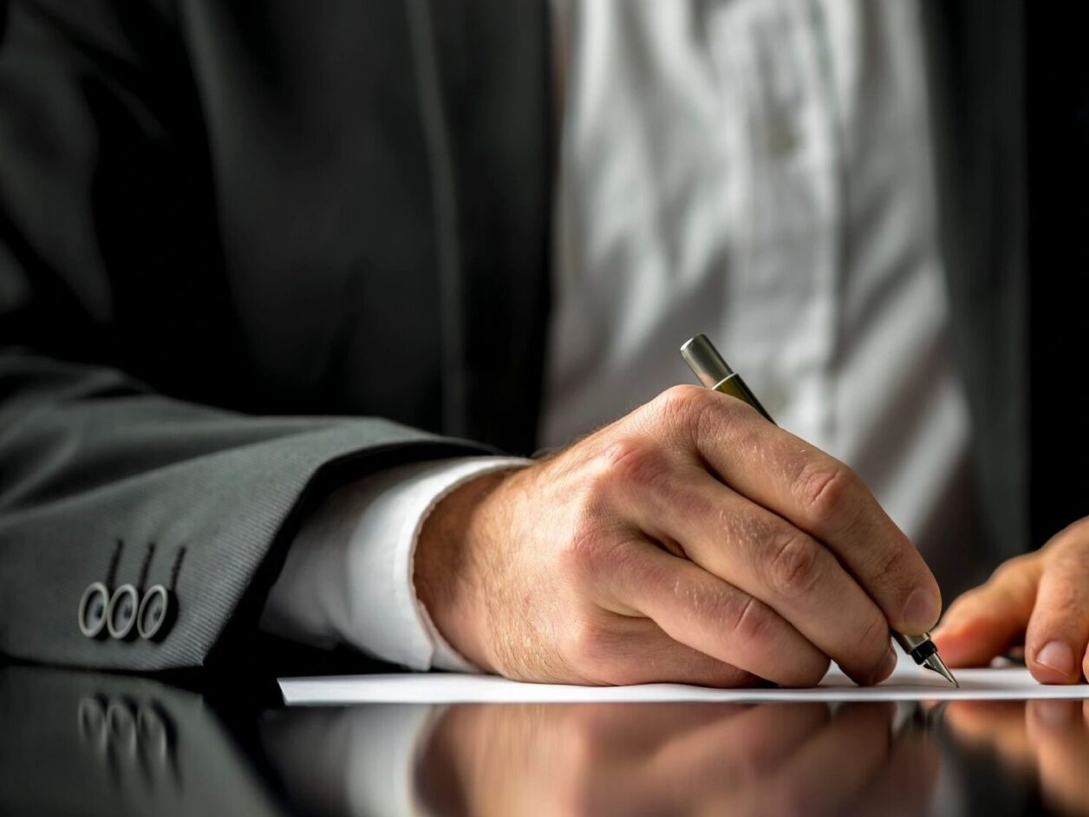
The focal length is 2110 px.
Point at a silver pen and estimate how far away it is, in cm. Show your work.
Pixel: (738, 389)
Edge pixels: (693, 338), (956, 686)
Size in pixels = √((956 - 693)² + (686 - 338)²) = 436 px
True size ≈ 13.0 cm
Depth = focal length × true size / size in pixels = 2110 × 13.0 / 436 = 62.9 cm
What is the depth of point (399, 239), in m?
0.916
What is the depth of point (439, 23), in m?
0.921
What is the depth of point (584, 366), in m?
0.936
